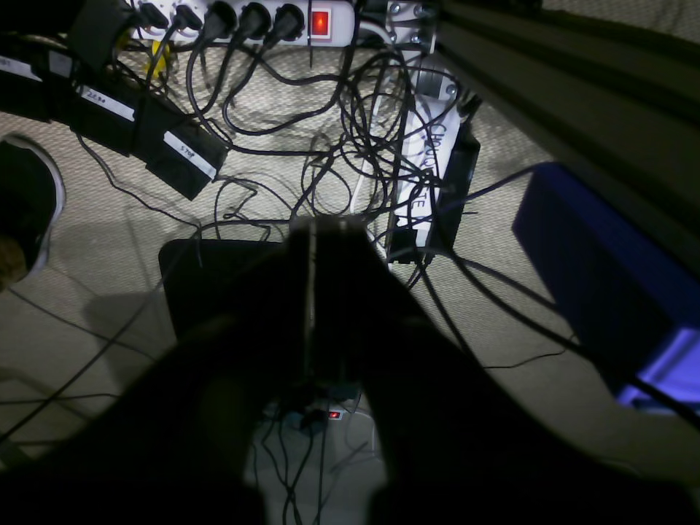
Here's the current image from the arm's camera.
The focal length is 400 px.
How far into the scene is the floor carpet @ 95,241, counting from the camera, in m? 0.830 metres
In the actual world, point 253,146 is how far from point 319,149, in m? 0.120 metres
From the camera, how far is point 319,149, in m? 0.709 metres
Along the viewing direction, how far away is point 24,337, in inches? 39.2 inches
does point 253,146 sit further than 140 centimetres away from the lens no
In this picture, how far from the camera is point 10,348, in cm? 102.0 centimetres
